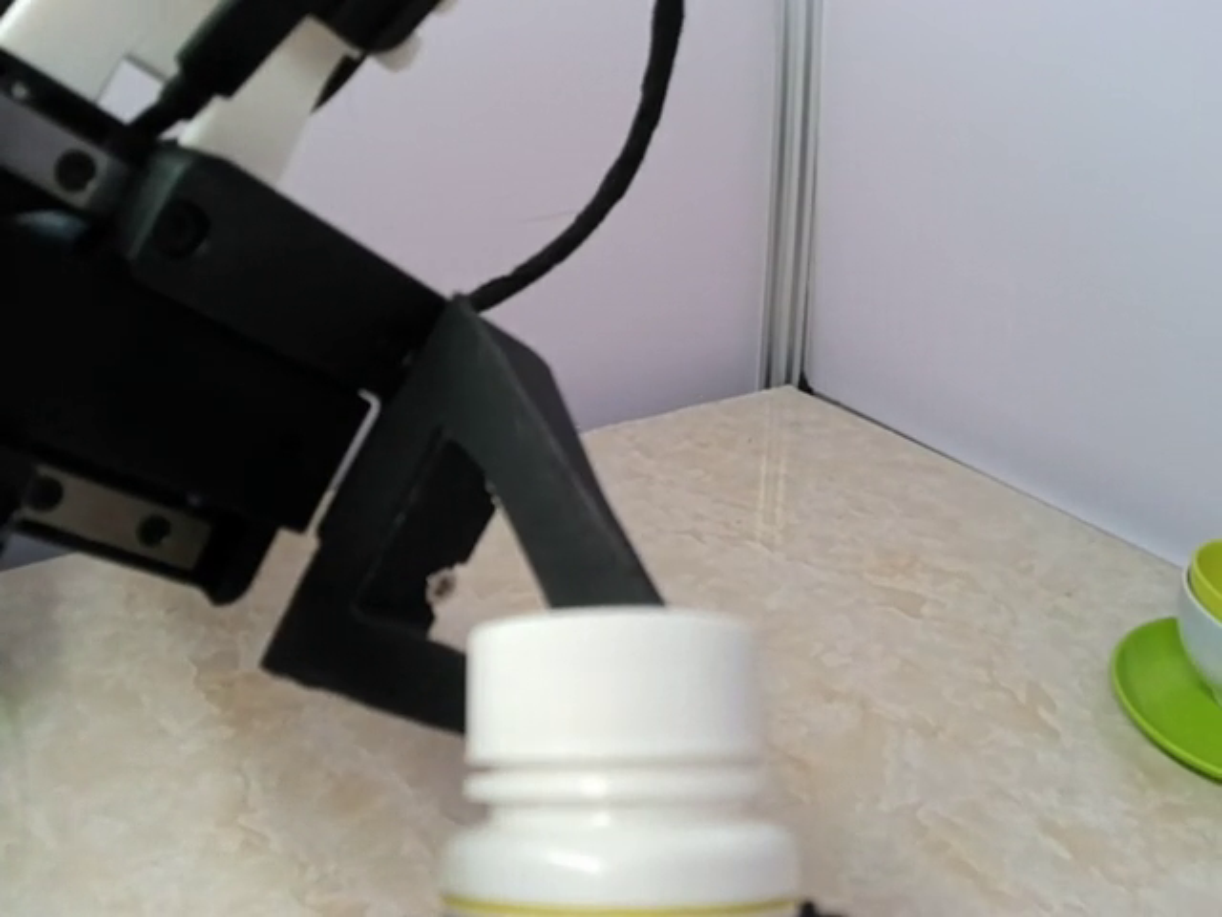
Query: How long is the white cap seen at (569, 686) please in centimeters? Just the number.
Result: 2.6
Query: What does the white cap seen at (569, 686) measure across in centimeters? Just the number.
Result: 1.3
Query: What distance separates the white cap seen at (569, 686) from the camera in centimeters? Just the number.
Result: 7.9
